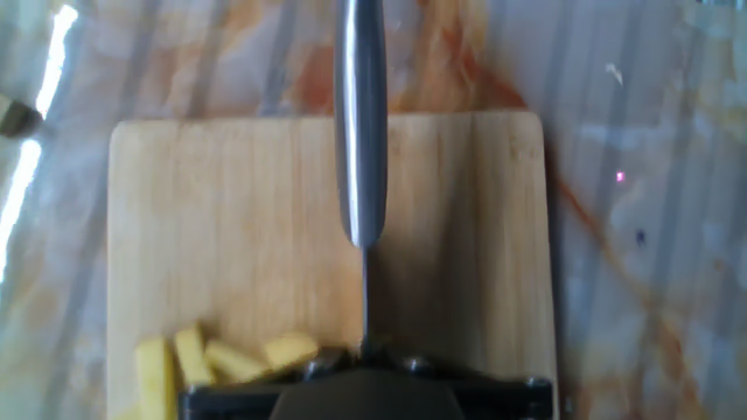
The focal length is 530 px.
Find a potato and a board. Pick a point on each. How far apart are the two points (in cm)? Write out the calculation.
Potato: pixel (154, 361), depth ≈ 27.4 cm
Board: pixel (235, 257), depth ≈ 28.1 cm
Gap in the image plane ≈ 6.6 cm
Depth gap = 28.1 − 27.4 = 0.7 cm
Distance = √(gap in the image plane² + depth gap²) = √(6.6² + 0.7²) = 6.6 cm
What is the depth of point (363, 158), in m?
0.15
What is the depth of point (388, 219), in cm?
28.5
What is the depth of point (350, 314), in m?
0.28
